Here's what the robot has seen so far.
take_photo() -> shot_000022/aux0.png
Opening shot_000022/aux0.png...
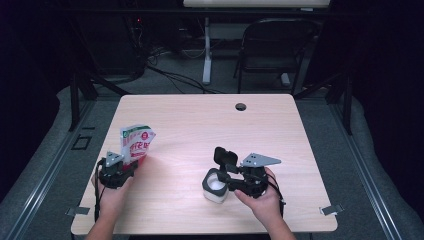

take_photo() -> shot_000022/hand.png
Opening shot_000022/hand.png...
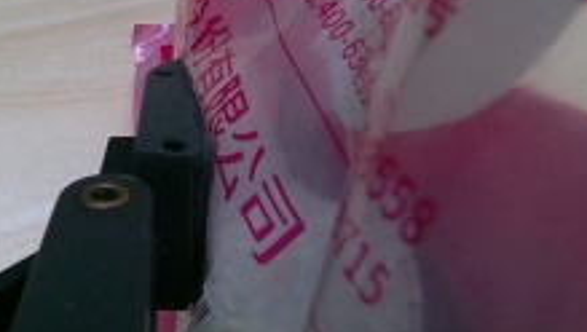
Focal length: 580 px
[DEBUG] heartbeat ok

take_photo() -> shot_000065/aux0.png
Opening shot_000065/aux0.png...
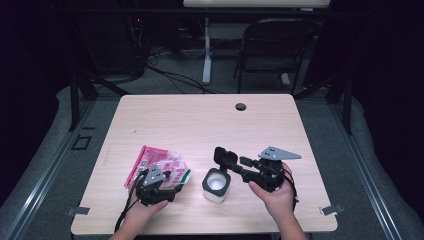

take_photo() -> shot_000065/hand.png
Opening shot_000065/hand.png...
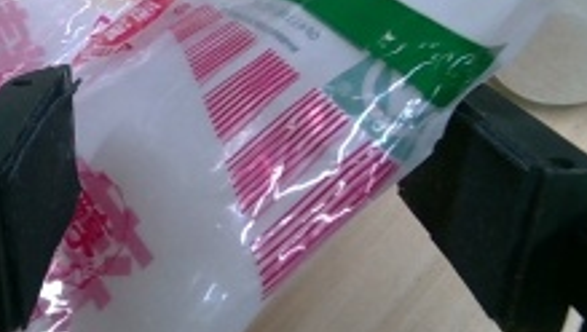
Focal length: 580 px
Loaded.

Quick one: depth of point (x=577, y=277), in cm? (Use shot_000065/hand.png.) It's about 7.9 centimetres away.
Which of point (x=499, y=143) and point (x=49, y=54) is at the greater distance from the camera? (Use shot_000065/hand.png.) Point (x=49, y=54), by depth.
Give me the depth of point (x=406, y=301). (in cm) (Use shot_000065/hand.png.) Looks like 14.7 centimetres.
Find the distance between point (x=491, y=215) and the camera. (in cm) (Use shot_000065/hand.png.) 8.2 centimetres, roughly.
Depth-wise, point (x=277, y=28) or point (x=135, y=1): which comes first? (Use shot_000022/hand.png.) Going with point (x=277, y=28).
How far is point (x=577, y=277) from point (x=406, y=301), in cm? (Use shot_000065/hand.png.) approx 7.1 centimetres
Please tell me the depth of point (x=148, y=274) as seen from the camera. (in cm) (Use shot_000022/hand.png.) Estimated at 6.3 centimetres.
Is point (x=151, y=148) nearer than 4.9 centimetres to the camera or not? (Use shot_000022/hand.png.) No.
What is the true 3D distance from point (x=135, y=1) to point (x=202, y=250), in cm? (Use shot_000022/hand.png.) The distance is about 12.3 centimetres.
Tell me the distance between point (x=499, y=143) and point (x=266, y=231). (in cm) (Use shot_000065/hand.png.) I'd say 3.9 centimetres.
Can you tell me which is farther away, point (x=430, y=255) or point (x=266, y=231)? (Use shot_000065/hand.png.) Point (x=430, y=255) is more distant.
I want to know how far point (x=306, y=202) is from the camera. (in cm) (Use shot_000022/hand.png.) Point (x=306, y=202) sits about 8.1 centimetres away.
